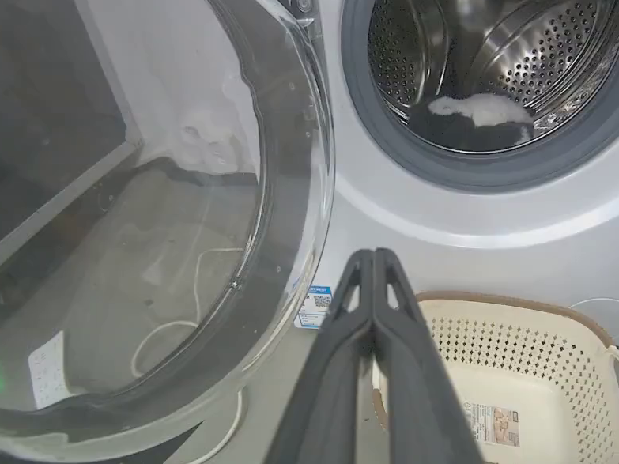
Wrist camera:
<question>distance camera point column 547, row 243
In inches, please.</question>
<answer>About 18.6 inches</answer>
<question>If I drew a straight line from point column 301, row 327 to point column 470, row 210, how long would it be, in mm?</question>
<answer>About 391 millimeters</answer>
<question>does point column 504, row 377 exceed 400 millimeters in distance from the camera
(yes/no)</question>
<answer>Yes</answer>
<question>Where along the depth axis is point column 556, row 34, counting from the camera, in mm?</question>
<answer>About 599 millimeters</answer>
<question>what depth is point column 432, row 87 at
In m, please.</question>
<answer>About 0.761 meters</answer>
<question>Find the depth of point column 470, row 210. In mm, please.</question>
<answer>About 494 millimeters</answer>
